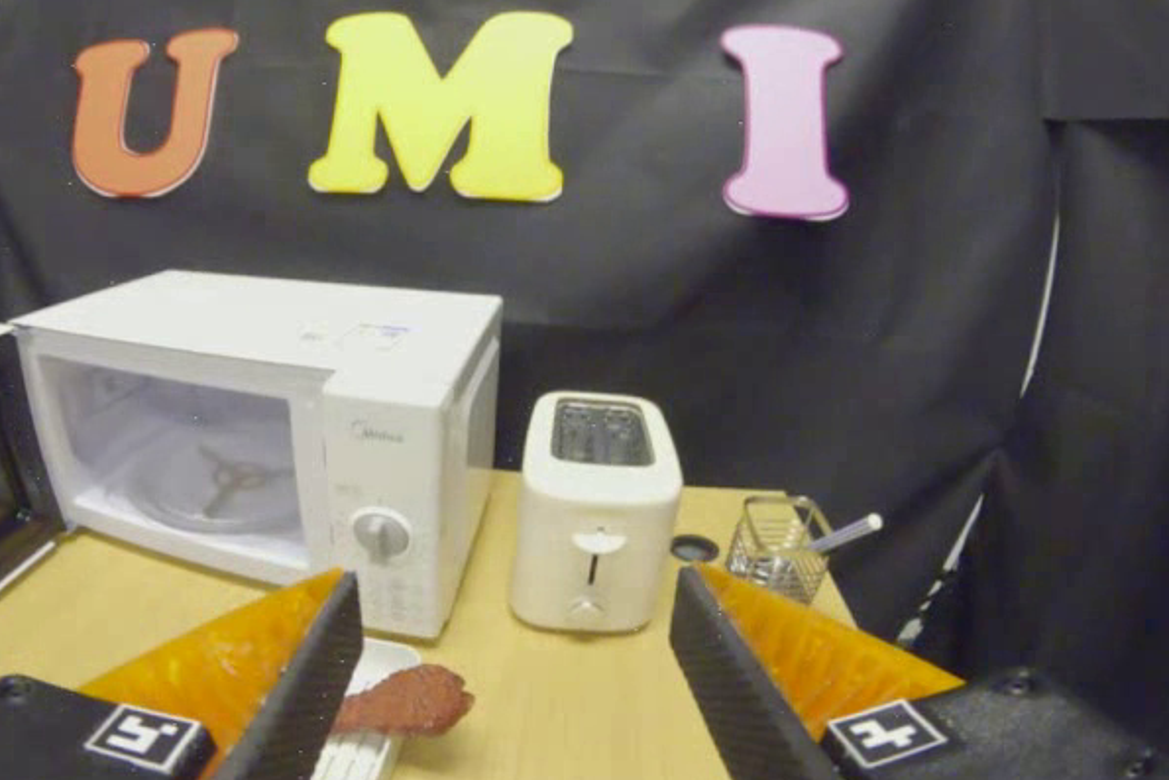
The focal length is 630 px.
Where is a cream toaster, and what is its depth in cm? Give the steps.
Position in the image: (604, 484)
Endpoints: (521, 506), (674, 520)
Apparent span = sqrt((674 - 521)**2 + (520 - 506)**2) = 154 px
Real span ~ 12.0 cm
Distance = focal length * real span / apparent span = 630 * 12.0 / 154 = 49.1 cm
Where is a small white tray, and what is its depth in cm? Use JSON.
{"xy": [350, 779], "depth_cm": 28.3}
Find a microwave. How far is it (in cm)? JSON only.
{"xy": [236, 421], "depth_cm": 77.4}
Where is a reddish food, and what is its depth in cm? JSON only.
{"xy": [419, 700], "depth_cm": 30.7}
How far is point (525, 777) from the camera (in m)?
0.326
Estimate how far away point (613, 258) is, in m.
0.819
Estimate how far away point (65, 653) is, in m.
0.374
